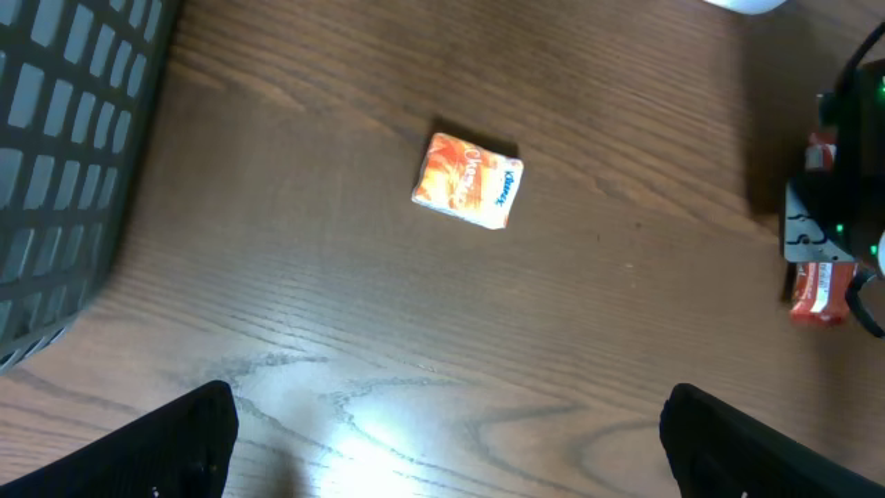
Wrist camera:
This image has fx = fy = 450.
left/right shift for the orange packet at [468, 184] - Right by 0.016 m.
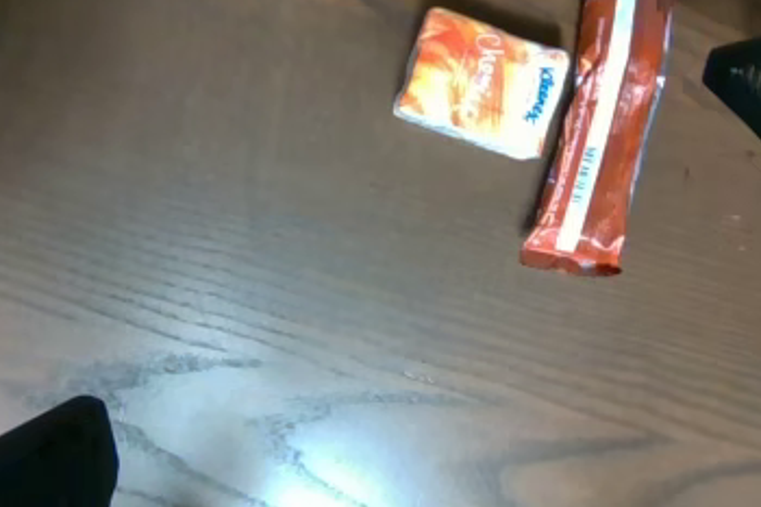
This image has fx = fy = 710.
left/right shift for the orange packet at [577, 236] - Right by 0.065 m.
